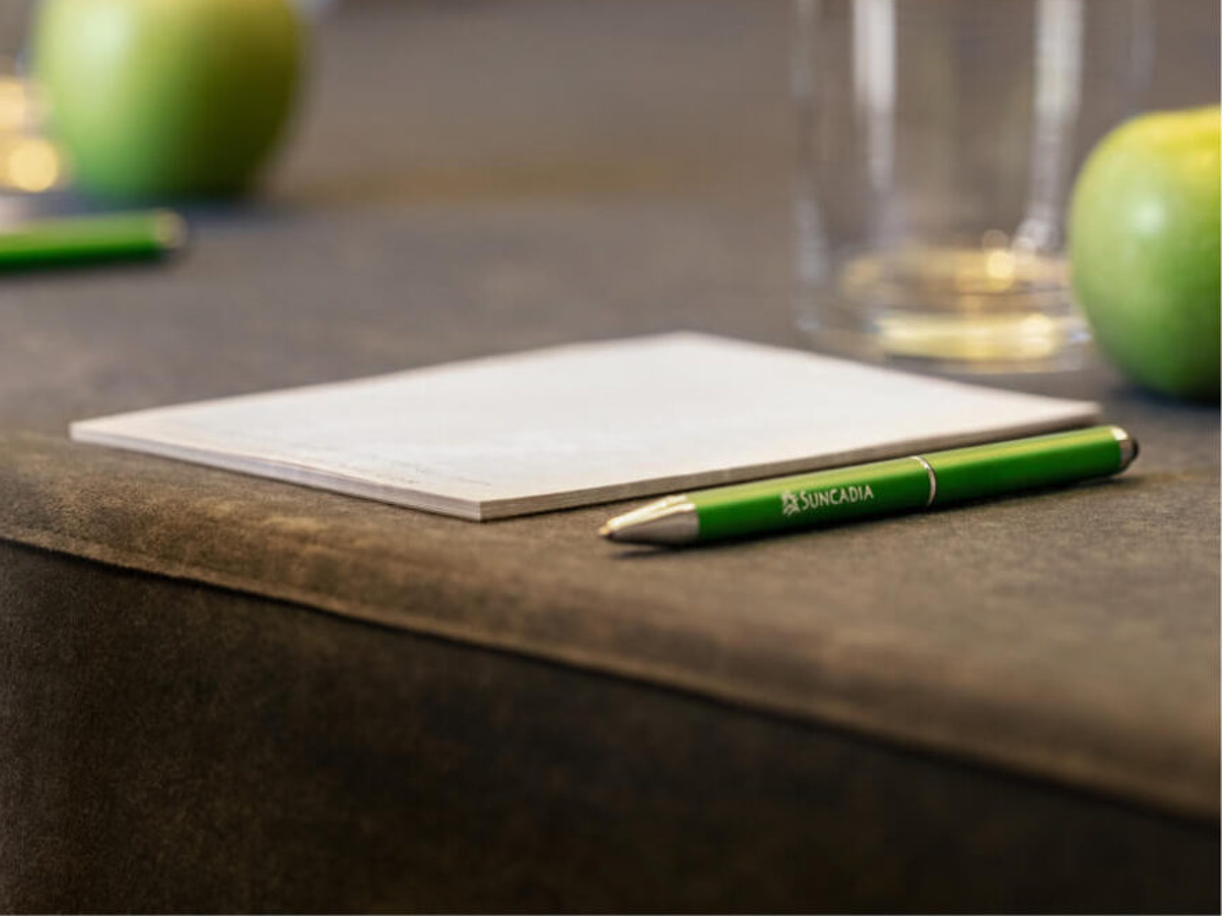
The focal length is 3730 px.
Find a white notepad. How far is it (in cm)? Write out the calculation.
Pixel: (583, 426)
Edges: (78, 440), (1090, 404)
Span in the image = sqrt((1090 - 78)^2 + (440 - 404)^2) = 1013 px
True span ≈ 21.7 cm
Depth = focal length * true span / span in the image = 3730 * 21.7 / 1013 = 79.9 cm
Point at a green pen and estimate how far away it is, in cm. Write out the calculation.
Pixel: (874, 490)
Edges: (606, 533), (1136, 447)
Span in the image = sqrt((1136 - 606)^2 + (533 - 447)^2) = 537 px
True span ≈ 10.8 cm
Depth = focal length * true span / span in the image = 3730 * 10.8 / 537 = 75.0 cm
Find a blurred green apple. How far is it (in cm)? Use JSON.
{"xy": [167, 64], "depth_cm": 109.9}
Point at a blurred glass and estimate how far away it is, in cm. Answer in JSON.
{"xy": [952, 139], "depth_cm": 95.2}
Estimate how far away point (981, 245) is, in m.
0.960
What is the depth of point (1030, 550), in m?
0.733
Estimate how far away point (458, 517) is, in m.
0.745
